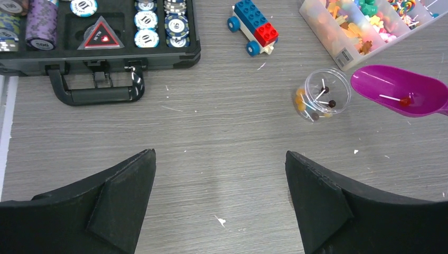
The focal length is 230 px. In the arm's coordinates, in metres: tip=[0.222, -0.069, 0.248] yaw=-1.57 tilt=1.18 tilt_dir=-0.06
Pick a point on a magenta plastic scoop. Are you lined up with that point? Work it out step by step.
Magenta plastic scoop: pixel (412, 93)
Where the gripper would land if lowered vertically: (201, 182)
Error right in the picture ≈ 0.294 m
Error up in the picture ≈ 0.117 m
Picture right, in the arm's axes = (cos(yaw), sin(yaw)) = (cos(-1.57), sin(-1.57)) = (0.001, -1.000)
Picture up, in the arm's axes = (-sin(yaw), cos(yaw)) = (1.000, 0.001)
Move = error right × picture right + error up × picture up = 0.294 × (0.001, -1.000) + 0.117 × (1.000, 0.001) = (0.117, -0.294) m
New position = tip + move = (0.222, -0.069) + (0.117, -0.294) = (0.339, -0.363) m
Distance to move = √(0.117² + (-0.294)²) = 0.316 m
Lined up (within 0.02 m)? 0.316 ≥ 0.02, so no
